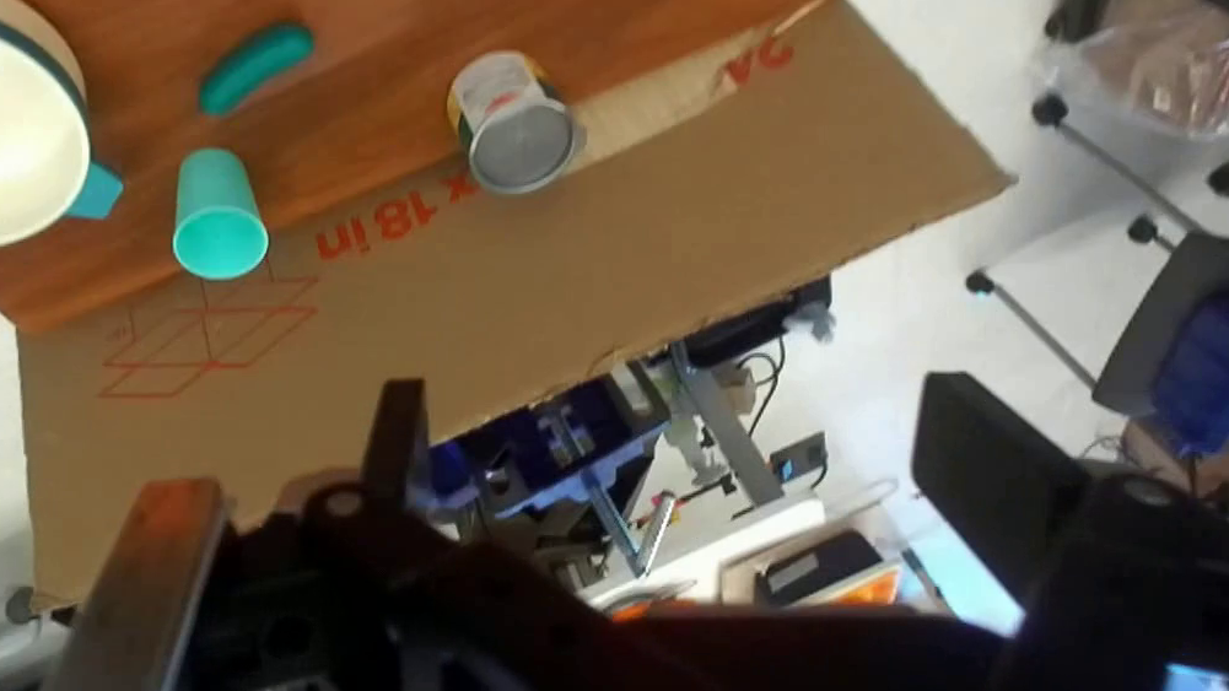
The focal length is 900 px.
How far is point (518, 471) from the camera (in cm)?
74.8
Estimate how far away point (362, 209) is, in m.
0.585
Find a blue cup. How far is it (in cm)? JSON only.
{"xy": [222, 236], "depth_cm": 48.4}
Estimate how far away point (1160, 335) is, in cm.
177.2
